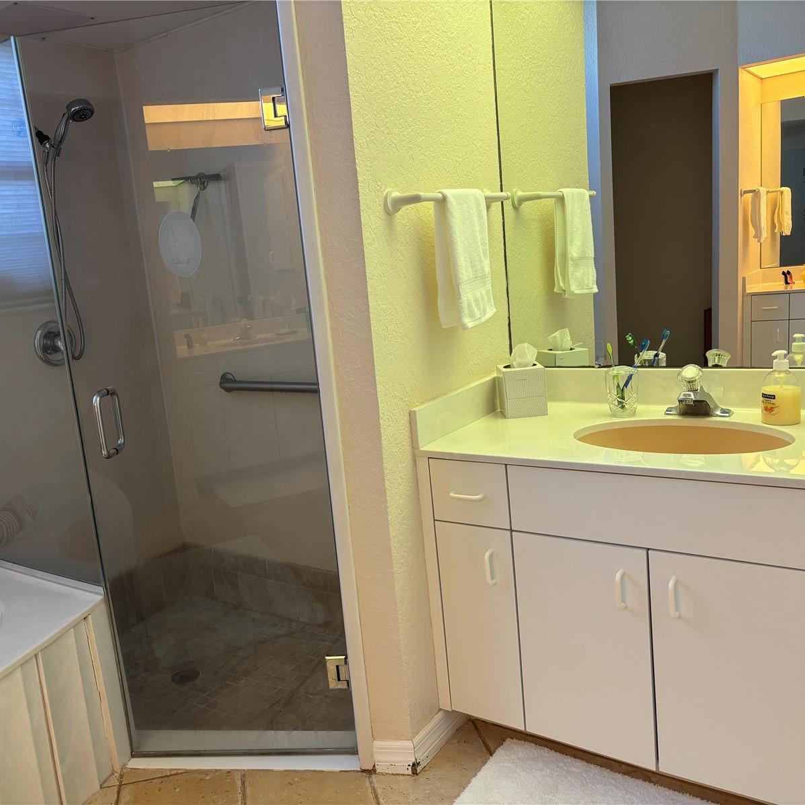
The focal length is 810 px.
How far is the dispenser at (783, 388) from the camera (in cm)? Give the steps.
Endpoints: (781, 350), (780, 425)
True span ≈ 16.8 cm
Span in the image = sqrt((781 - 780)^2 + (425 - 350)^2) = 75 px
Depth = focal length * true span / span in the image = 810 * 16.8 / 75 = 181.4 cm
